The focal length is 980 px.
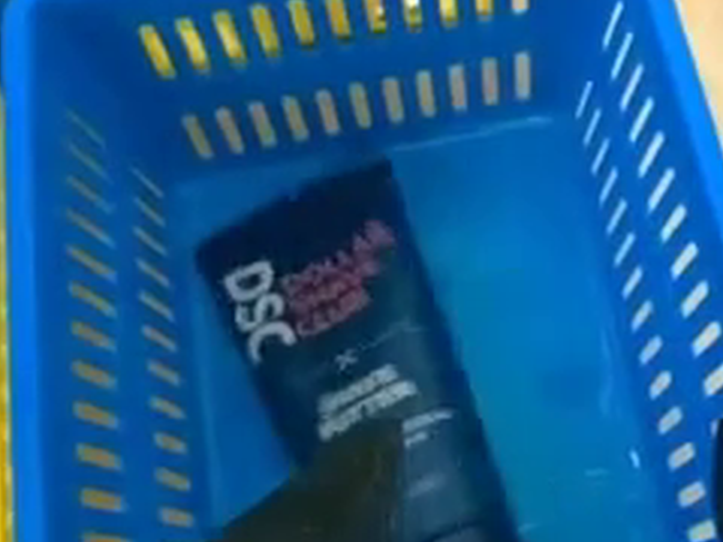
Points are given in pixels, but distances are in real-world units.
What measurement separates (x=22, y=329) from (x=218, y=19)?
0.221 ft

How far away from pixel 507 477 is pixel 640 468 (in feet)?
0.09

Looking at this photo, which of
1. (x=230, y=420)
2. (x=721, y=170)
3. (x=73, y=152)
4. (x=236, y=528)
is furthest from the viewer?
(x=230, y=420)

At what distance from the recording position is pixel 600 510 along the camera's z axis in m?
0.18

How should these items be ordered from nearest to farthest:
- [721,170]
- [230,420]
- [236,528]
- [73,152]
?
[236,528] → [721,170] → [73,152] → [230,420]

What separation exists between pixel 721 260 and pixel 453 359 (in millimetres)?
60

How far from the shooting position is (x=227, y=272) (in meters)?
0.20

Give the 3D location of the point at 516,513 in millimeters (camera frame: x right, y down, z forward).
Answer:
(30, 47, 185)

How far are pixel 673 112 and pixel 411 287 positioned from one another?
0.06 m

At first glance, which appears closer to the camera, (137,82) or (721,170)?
(721,170)

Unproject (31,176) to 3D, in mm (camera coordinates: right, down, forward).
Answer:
(-53, -15, 165)

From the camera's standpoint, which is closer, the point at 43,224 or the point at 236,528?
the point at 236,528

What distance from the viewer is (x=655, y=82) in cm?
16.0

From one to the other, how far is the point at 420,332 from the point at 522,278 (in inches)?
1.17

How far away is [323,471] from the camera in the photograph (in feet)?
0.29

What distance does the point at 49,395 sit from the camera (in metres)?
0.15

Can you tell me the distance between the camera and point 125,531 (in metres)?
0.16

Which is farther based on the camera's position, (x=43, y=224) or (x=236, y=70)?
(x=236, y=70)

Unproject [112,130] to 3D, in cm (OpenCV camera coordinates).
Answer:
(-4.8, -2.7, 19.7)

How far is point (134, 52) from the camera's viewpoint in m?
0.19

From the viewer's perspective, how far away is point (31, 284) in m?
0.16

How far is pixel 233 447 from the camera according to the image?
7.85 inches

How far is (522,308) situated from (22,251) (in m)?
0.10
